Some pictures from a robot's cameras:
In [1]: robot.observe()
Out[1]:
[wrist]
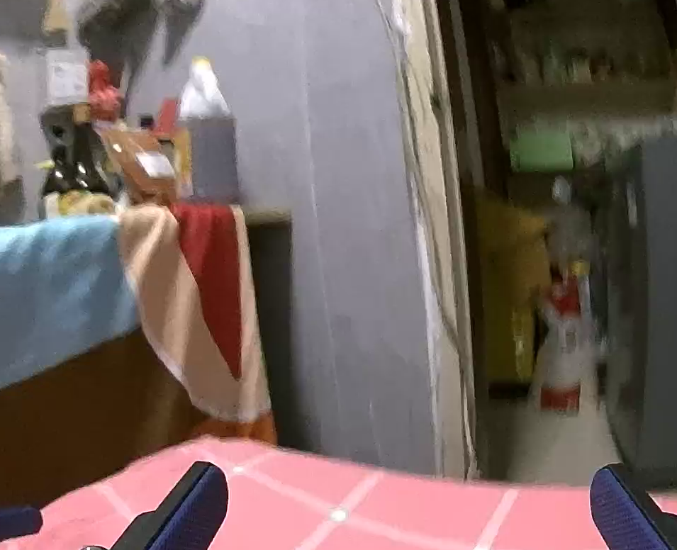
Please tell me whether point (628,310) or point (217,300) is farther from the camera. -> Point (628,310)
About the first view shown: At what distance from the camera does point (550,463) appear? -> ~104.5 centimetres
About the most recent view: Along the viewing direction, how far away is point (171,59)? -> ~79.8 centimetres
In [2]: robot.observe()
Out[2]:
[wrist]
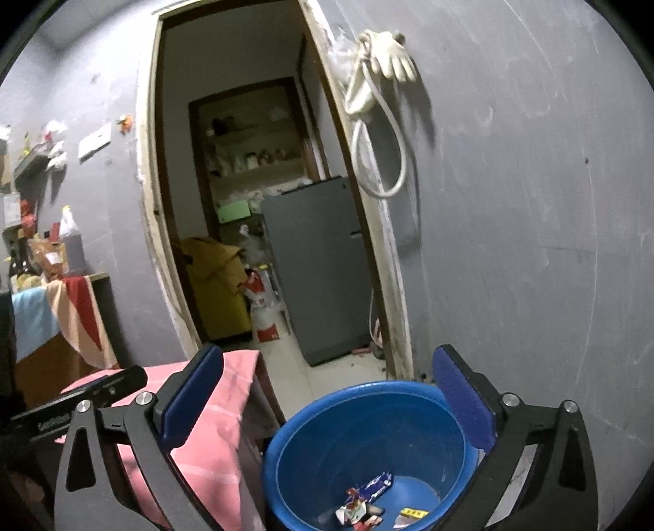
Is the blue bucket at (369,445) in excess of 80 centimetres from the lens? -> No
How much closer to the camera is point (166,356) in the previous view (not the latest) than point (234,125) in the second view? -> 133.3 centimetres
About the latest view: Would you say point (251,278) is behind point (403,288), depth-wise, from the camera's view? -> Yes
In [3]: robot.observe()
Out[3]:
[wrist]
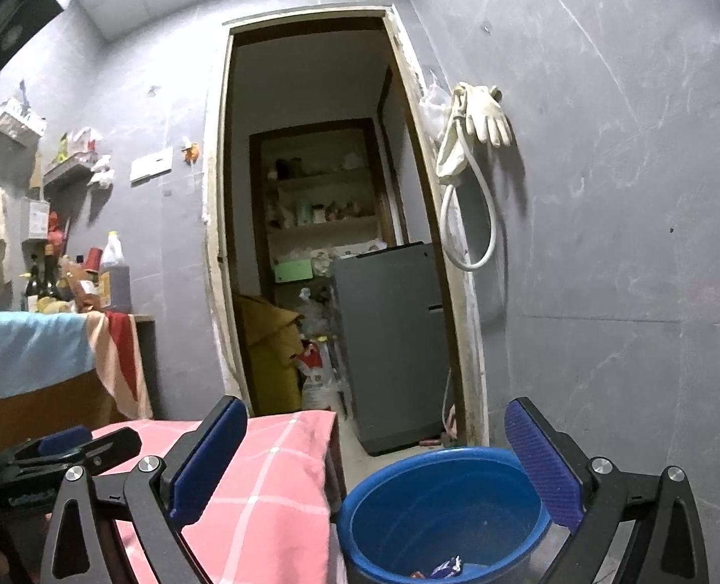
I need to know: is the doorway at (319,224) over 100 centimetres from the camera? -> Yes
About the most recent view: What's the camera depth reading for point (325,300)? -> ~174.1 centimetres
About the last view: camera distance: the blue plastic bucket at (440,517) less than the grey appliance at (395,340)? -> Yes
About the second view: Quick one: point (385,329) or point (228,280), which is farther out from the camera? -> Point (228,280)
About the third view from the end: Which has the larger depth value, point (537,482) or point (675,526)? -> Point (537,482)
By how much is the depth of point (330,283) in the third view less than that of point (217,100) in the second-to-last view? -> 33.1 centimetres
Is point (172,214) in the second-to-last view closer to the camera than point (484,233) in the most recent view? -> Yes
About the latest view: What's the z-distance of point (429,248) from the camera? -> ~129.4 centimetres
